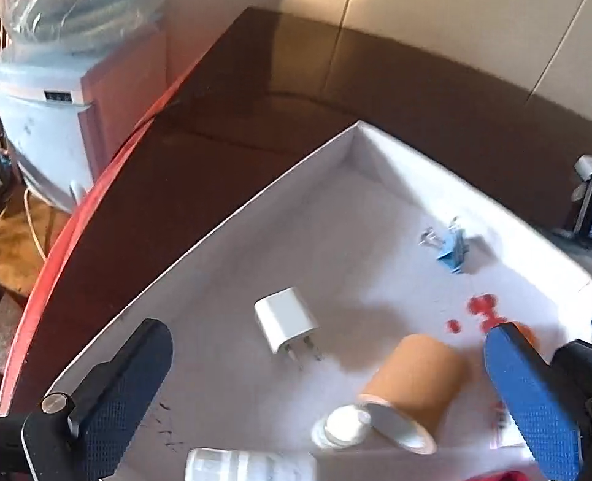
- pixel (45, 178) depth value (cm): 60.1
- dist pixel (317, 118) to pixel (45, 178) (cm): 55.4
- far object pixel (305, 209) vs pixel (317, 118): pixel (317, 118)
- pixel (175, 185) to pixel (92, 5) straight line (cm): 37.0
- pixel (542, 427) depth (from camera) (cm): 6.5
